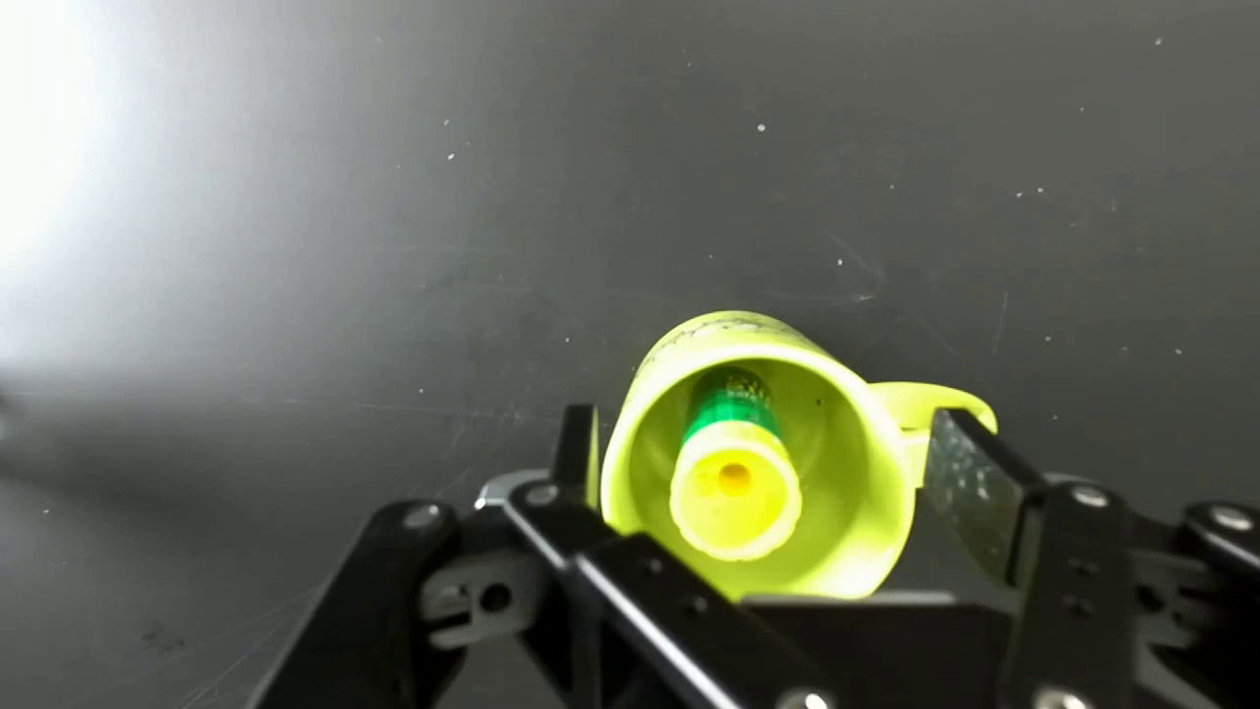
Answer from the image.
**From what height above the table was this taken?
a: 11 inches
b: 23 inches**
a

